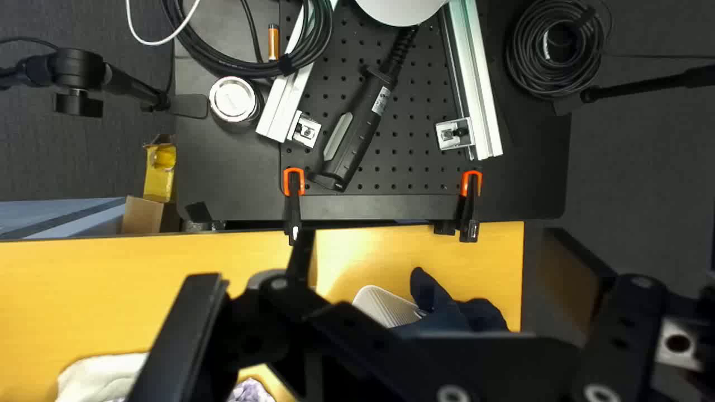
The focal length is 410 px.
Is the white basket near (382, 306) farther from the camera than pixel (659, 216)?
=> no
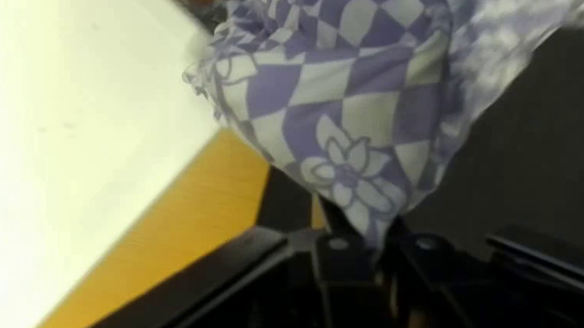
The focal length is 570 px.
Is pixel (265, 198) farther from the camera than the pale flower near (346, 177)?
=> yes
